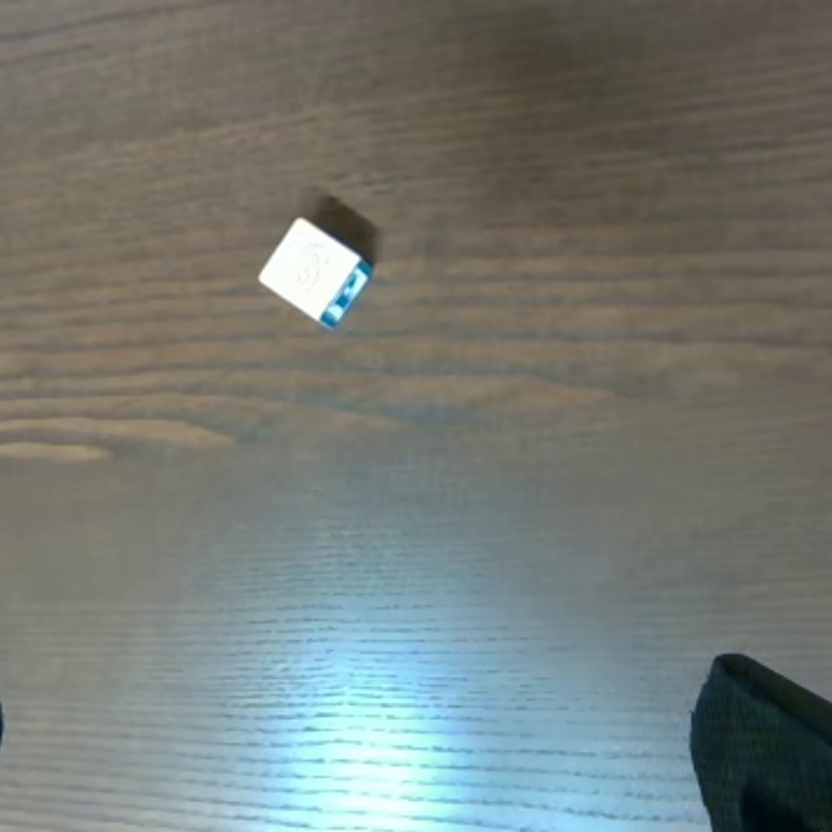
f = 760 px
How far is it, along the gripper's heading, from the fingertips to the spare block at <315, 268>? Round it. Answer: 22 cm from the fingertips.
